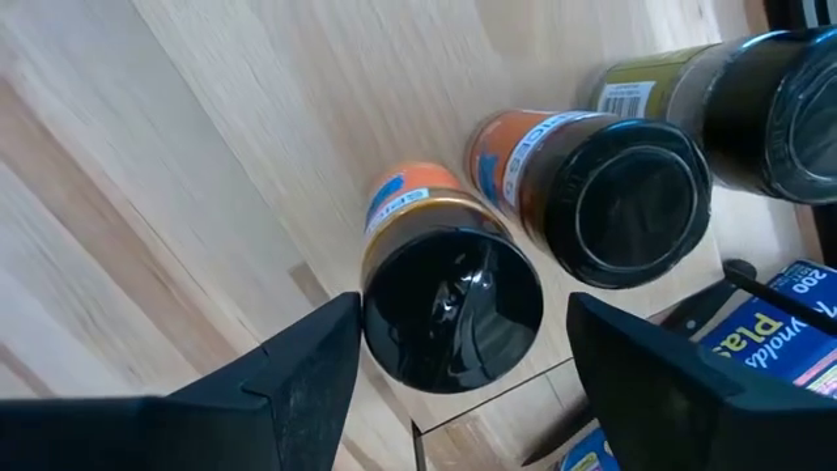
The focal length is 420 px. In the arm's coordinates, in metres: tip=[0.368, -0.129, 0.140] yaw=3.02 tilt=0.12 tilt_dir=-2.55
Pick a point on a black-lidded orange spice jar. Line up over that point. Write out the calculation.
Black-lidded orange spice jar: at (449, 276)
Spot straight below the gripper: (467, 309)
Offset right in the picture: about -0.007 m
Offset up in the picture: about 0.012 m
Picture right, in the arm's axes = (cos(yaw), sin(yaw)) = (cos(3.02), sin(3.02)) = (-0.993, 0.121)
Picture up, in the arm's axes = (-sin(yaw), cos(yaw)) = (-0.121, -0.993)
Move = offset right * picture right + offset up * picture up = -0.007 * (-0.993, 0.121) + 0.012 * (-0.121, -0.993) = (0.005, -0.013) m
Target = tip + move = (0.368, -0.129) + (0.005, -0.013) = (0.373, -0.142) m
Length of the move = sqrt(0.005^2 + (-0.013)^2) = 0.014 m
Lined up before moving (within 0.02 m)? 0.014 < 0.02, so yes
